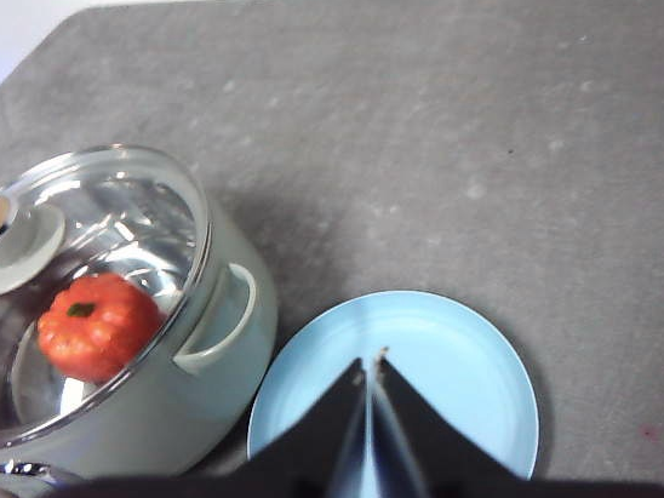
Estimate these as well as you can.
* **gripper advance to level with the pumpkin at (98, 326):** 0.22 m
* **side offset the blue plate at (470, 365):** Right by 0.07 m
* **lateral correction for the pumpkin at (98, 326):** Left by 0.18 m
* **distance camera to the blue plate at (470, 365):** 0.40 m
